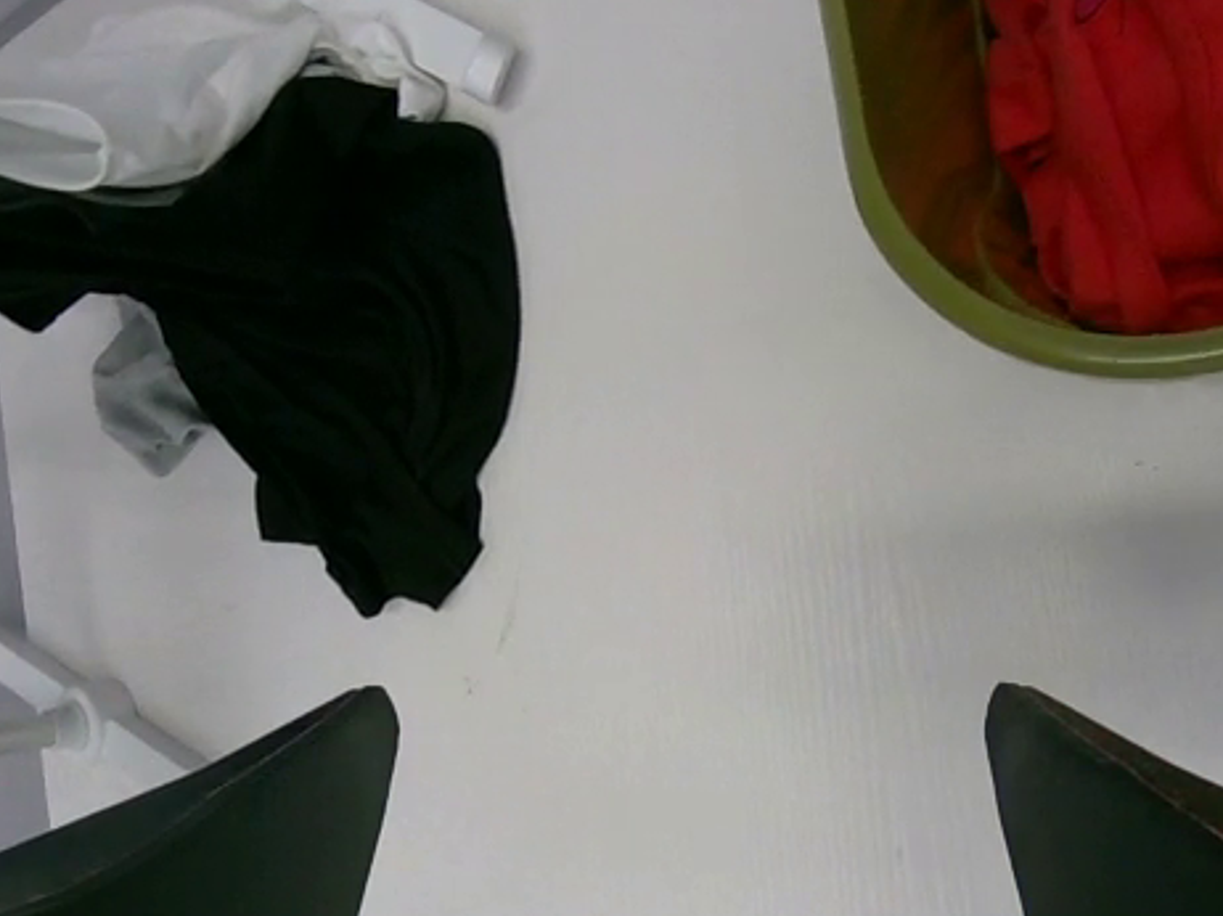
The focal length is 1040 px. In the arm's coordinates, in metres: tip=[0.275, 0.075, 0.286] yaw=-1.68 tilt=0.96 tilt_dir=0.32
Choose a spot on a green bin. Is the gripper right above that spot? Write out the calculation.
Green bin: at (901, 6)
Spot straight below the gripper: (1076, 605)
Offset right in the picture ≈ -0.020 m
Offset up in the picture ≈ 0.168 m
Picture right, in the arm's axes = (cos(yaw), sin(yaw)) = (cos(-1.68), sin(-1.68)) = (-0.109, -0.994)
Picture up, in the arm's axes = (-sin(yaw), cos(yaw)) = (0.994, -0.109)
Move = offset right * picture right + offset up * picture up = -0.020 * (-0.109, -0.994) + 0.168 * (0.994, -0.109) = (0.169, 0.002) m
Target = tip + move = (0.275, 0.075) + (0.169, 0.002) = (0.444, 0.077) m
Length of the move = sqrt(0.169^2 + 0.002^2) = 0.169 m
Lined up (within 0.02 m)? 0.169 >= 0.02, so no
